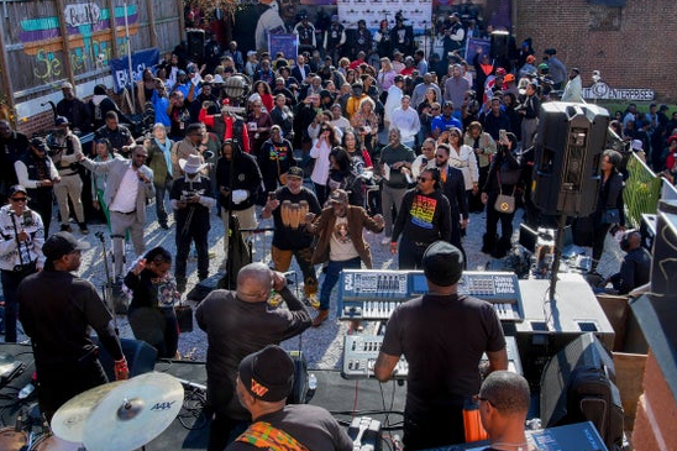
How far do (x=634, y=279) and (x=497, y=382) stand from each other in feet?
15.4

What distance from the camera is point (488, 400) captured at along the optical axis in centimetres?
282

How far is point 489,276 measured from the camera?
18.4 ft

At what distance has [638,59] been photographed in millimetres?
22311

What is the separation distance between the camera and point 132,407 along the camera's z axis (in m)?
3.64

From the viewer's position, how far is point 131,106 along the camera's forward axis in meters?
15.9

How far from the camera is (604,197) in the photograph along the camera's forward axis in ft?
27.7

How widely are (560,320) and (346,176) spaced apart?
4676mm

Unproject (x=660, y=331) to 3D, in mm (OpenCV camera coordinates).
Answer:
(539, 178, 1170)

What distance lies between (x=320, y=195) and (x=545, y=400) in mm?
6013

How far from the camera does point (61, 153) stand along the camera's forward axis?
9769 mm

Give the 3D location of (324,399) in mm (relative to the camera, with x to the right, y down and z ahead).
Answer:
(-121, 1493, 6090)

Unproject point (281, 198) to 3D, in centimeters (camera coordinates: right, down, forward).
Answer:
(-61, -29, 768)

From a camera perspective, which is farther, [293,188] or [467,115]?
[467,115]

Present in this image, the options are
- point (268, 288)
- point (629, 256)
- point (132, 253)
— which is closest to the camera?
point (268, 288)

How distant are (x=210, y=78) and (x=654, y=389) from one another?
13817 millimetres

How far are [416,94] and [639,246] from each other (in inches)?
288

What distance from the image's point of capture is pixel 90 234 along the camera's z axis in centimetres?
1038

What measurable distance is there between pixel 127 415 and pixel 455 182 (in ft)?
17.5

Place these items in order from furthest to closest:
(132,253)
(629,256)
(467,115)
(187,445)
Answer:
1. (467,115)
2. (132,253)
3. (629,256)
4. (187,445)

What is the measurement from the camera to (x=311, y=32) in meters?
20.5

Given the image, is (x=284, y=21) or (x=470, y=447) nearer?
(x=470, y=447)

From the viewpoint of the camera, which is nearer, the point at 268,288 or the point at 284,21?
the point at 268,288
